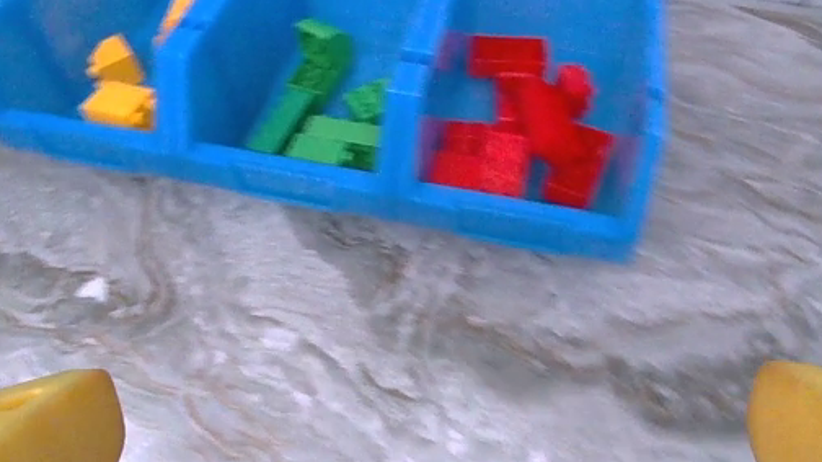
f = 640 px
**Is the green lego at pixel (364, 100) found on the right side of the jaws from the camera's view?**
nope

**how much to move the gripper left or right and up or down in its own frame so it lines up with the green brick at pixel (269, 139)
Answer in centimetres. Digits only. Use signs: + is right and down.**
[-11.4, 11.1]

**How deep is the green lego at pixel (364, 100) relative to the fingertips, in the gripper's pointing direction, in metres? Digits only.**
0.398

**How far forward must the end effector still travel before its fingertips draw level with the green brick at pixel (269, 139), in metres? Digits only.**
0.350

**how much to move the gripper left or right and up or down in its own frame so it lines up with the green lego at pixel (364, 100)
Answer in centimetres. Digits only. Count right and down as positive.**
[-5.0, 9.9]

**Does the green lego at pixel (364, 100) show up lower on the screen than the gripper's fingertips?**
nope

